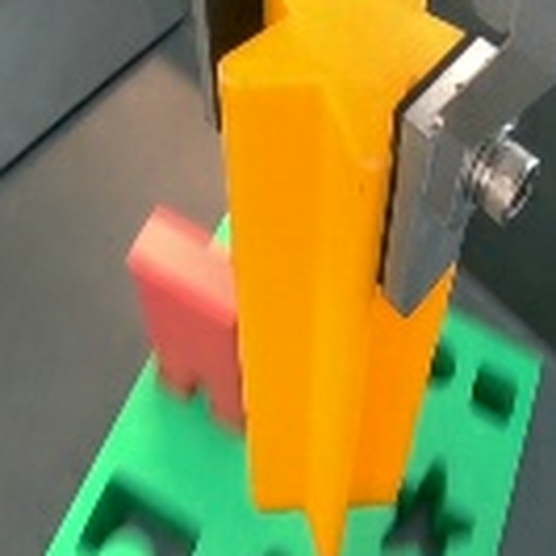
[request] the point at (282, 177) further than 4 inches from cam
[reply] Yes.
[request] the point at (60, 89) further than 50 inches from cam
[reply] No.
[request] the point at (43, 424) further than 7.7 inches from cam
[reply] Yes.
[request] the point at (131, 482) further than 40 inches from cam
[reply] No.
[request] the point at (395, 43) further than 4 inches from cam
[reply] Yes.
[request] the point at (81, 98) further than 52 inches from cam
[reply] No.
